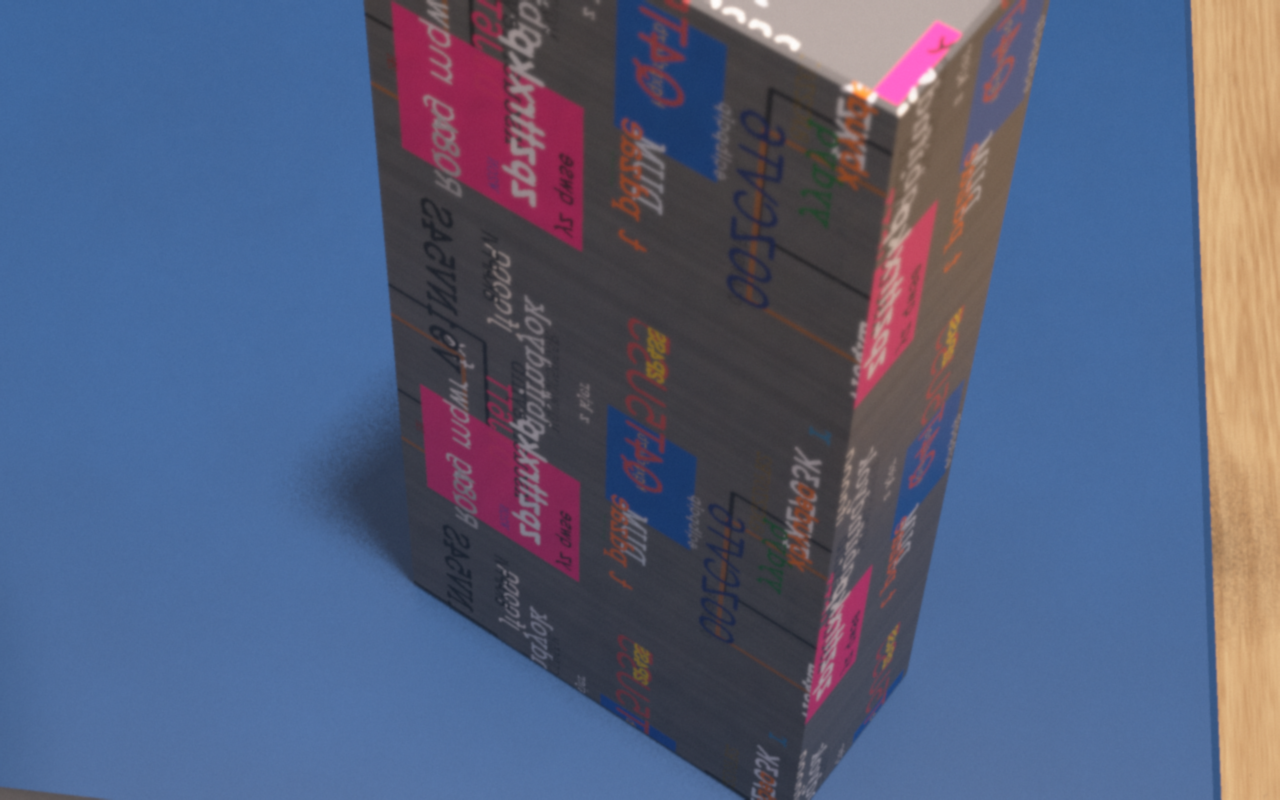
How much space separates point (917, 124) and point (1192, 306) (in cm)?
23.4

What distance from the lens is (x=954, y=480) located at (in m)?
0.522

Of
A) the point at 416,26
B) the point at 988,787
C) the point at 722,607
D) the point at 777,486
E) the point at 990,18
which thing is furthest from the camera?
the point at 988,787

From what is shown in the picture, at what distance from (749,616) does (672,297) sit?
0.073m

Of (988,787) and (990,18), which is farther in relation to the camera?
(988,787)

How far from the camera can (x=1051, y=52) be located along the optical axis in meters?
0.589

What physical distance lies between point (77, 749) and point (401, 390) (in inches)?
3.74

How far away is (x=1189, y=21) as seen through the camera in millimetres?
598

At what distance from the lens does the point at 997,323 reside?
545 mm

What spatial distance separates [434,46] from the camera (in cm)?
37.3

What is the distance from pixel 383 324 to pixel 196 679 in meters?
0.089

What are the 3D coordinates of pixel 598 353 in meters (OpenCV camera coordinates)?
(-0.006, -0.007, 0.403)

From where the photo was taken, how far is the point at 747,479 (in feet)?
1.318

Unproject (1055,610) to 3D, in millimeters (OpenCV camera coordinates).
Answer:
(79, 40, 505)

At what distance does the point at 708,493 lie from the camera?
1.352 feet

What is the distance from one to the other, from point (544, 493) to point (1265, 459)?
1.011 meters

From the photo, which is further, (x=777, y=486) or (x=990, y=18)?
(x=777, y=486)

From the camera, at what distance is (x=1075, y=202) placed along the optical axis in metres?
0.564

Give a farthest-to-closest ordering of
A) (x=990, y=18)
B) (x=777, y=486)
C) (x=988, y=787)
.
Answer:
(x=988, y=787)
(x=777, y=486)
(x=990, y=18)

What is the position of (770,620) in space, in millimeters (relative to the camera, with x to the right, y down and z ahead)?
(21, 36, 428)

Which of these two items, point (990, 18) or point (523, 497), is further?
point (523, 497)

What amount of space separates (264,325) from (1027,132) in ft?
0.558

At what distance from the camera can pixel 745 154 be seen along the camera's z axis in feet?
1.133
